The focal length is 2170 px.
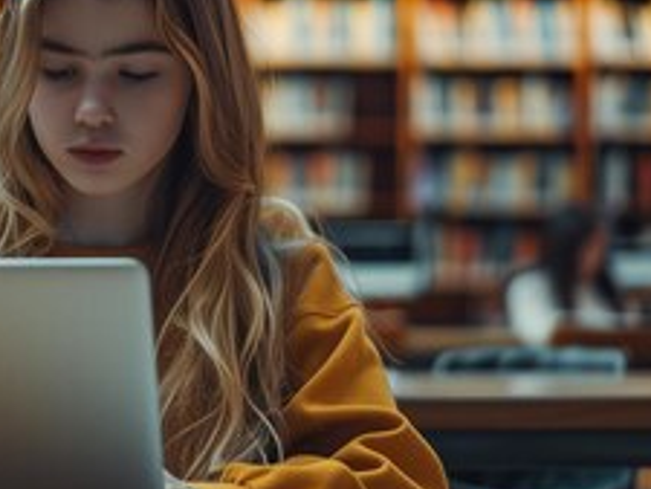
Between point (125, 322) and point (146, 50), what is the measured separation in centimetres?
58

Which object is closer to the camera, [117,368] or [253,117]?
[117,368]

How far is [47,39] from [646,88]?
7.85 metres

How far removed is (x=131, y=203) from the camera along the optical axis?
2034 millimetres

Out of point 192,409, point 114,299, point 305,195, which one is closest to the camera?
point 114,299

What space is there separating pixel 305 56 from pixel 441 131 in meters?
0.68

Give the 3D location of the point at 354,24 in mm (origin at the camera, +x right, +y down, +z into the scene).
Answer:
(125, -952, 9385)

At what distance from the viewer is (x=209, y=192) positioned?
2013 mm

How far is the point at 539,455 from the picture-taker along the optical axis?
284 cm

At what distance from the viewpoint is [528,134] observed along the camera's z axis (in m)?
9.48

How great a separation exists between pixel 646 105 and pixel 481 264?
1.00m

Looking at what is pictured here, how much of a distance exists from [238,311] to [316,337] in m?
0.07

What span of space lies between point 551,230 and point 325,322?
442cm

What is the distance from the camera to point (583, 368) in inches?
158

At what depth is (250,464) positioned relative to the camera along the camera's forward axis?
1.80m

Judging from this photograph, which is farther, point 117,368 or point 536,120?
point 536,120

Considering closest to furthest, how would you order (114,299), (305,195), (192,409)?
(114,299)
(192,409)
(305,195)

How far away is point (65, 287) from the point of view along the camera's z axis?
135cm

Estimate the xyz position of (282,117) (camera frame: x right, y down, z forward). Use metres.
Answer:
(-0.19, -0.56, 9.48)

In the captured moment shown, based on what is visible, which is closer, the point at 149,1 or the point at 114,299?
the point at 114,299

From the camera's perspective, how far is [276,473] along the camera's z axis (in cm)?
169

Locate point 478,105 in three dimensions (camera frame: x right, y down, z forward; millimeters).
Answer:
(666, -605, 9488)

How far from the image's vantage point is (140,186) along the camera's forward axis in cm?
203
